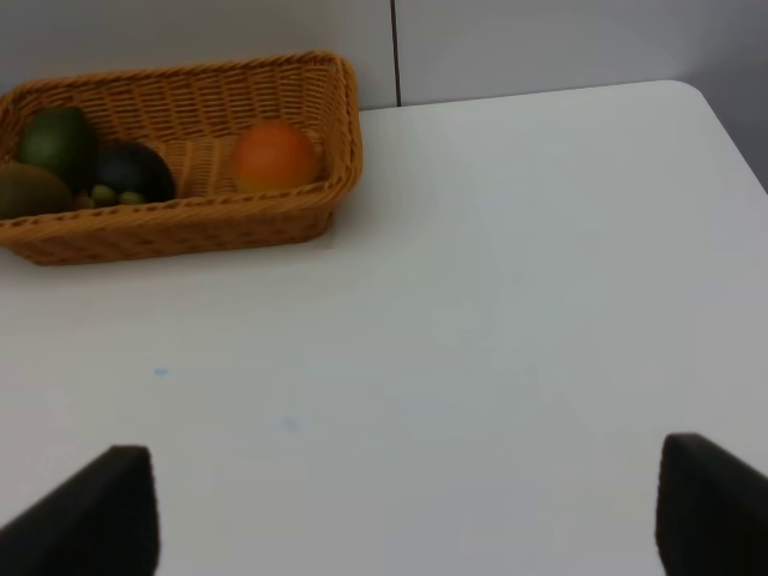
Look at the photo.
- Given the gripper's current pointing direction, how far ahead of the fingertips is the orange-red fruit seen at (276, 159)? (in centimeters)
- 44.0 cm more.
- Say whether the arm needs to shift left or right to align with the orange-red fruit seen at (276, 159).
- Left, as far as I can tell.
